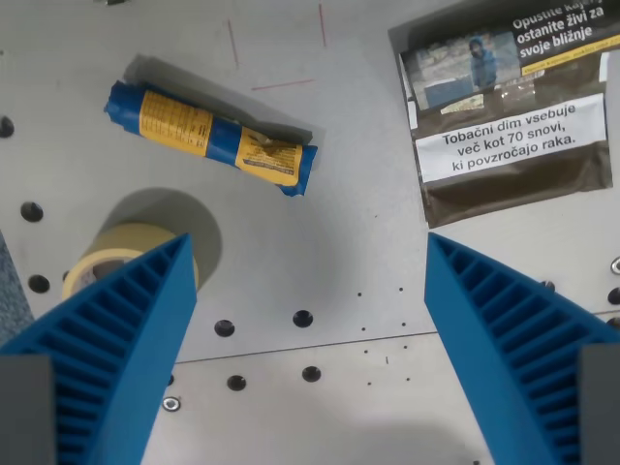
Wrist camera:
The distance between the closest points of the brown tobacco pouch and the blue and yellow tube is 74 mm.
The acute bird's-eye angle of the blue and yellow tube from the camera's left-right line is 20 degrees.
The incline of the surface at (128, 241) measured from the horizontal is 89 degrees.
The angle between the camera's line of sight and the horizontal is 66 degrees.
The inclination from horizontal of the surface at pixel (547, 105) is 7 degrees.
